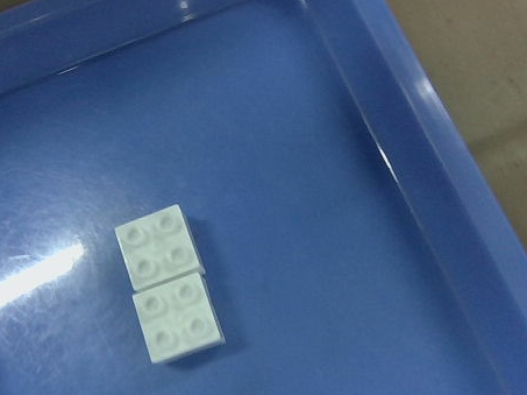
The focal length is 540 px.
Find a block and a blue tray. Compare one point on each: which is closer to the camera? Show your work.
Block: pixel (175, 310), depth ≈ 24.0 cm
Blue tray: pixel (248, 89), depth ≈ 28.8 cm
Comparison: 24.0 < 28.8
Closer: block
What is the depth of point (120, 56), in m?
0.300
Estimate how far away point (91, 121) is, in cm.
29.0
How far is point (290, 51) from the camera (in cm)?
29.1
